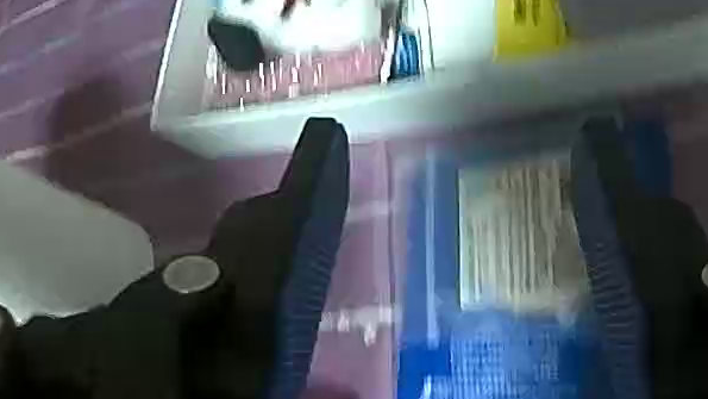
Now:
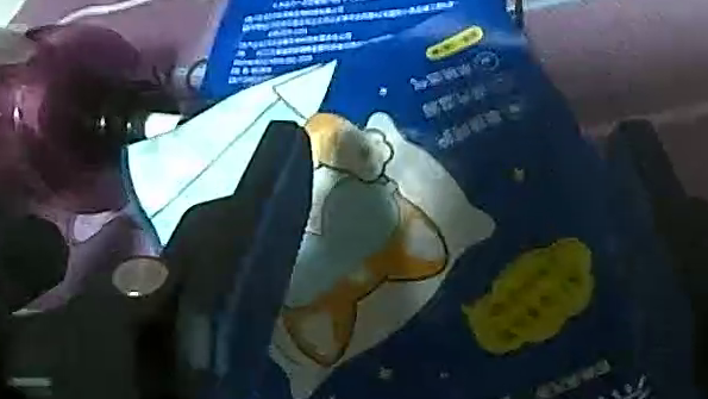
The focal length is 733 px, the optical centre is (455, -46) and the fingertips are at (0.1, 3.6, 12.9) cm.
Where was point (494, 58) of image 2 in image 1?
out of view
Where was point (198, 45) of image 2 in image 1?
[378, 397]
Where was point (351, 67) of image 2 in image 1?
out of view
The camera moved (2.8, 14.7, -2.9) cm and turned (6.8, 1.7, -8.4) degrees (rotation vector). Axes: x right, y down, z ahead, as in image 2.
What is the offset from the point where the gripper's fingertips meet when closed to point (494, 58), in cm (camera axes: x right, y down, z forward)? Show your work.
Match in image 1: out of view, so can't triangulate
Depth by eye ≈ 15.8 cm
Right of the camera = (x - centre x) · depth / focal length = (494 - 455) · 15.8 / 733 = 0.8 cm
Down from the camera = (y - centre y) · depth / focal length = (58 - (-46)) · 15.8 / 733 = 2.2 cm
Offset = (right, down, depth) - fingertips = (0.8, 2.2, 15.8) - (0.1, 3.6, 12.9) = (0.7, -1.4, 2.9) cm
Between the fingers? no
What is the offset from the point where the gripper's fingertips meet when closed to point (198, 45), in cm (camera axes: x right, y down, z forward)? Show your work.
Match in image 1: (378, 397)
Lens distortion: too large to triangulate
Depth by eye ≈ 23.7 cm
Right of the camera ≈ -8.7 cm
Down from the camera ≈ 3.1 cm
Offset = (right, down, depth) - fingertips = (-8.7, 3.1, 23.7) - (0.1, 3.6, 12.9) = (-8.8, -0.5, 10.8) cm
Between the fingers? no
